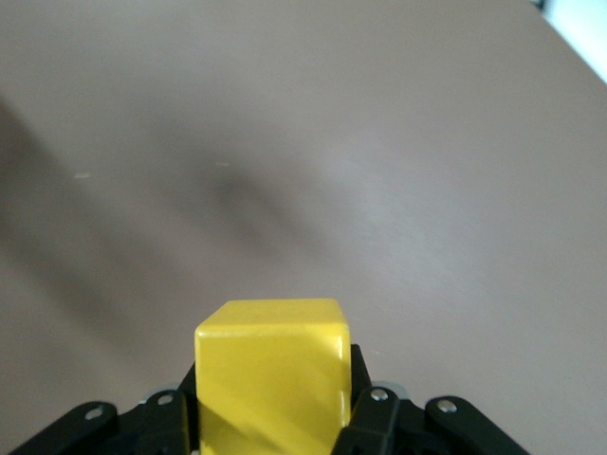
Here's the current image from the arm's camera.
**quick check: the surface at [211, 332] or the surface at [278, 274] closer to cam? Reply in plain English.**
Should be the surface at [211, 332].

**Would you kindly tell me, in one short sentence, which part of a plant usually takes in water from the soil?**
The roots usually take in water from the soil.

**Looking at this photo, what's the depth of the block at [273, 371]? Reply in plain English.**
Roughly 117 millimetres from the viewpoint.

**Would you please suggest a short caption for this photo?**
Glossy block above a plain surface

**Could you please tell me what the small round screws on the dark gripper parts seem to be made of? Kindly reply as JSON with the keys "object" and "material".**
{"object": "screws", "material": "metal"}

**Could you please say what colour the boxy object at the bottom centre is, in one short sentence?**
The boxy object is bright yellow.

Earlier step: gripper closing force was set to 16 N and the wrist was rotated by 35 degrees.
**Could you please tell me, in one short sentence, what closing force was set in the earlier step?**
The closing force was set to 16 N.

